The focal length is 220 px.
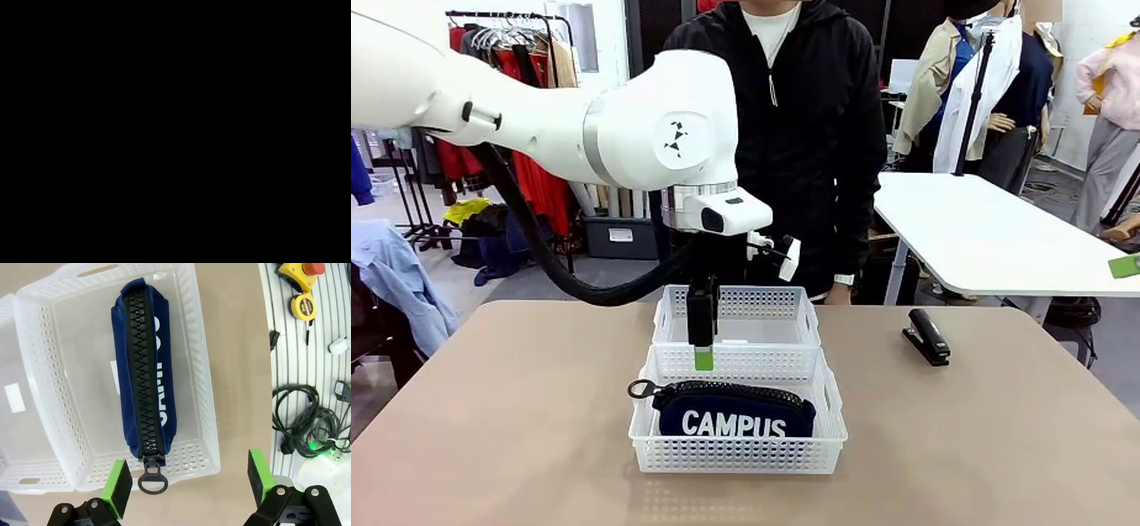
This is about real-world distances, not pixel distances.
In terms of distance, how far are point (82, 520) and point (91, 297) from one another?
275mm

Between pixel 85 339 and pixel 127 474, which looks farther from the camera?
pixel 85 339

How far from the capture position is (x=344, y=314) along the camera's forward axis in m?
0.415

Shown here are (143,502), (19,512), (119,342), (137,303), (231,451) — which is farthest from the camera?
(19,512)

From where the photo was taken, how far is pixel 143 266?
0.230 meters

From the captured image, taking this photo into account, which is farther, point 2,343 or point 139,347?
point 2,343

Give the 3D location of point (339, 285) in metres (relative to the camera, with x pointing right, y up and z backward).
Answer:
(0.429, 0.289, -0.389)

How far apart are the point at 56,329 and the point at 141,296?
0.522 ft

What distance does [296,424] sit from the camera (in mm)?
488

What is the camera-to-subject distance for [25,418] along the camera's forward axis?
31.1 cm

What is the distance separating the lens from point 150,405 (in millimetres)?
217

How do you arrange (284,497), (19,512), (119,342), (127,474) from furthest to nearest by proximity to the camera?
(19,512), (119,342), (127,474), (284,497)

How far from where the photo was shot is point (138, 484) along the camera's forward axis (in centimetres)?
26.9

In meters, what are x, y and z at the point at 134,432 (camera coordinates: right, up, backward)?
(-0.052, -0.047, -0.266)

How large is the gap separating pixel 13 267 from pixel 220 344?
1.190 feet

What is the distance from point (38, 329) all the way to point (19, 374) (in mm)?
106

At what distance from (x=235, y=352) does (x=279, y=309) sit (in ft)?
0.723

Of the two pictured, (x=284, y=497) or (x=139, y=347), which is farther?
(x=139, y=347)

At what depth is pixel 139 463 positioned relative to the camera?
315 millimetres

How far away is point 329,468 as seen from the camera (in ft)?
1.488

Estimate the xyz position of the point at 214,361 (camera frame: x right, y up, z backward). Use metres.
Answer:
(0.057, 0.048, -0.308)

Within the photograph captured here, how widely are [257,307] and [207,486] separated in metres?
0.321

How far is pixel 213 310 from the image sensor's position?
11.24 inches
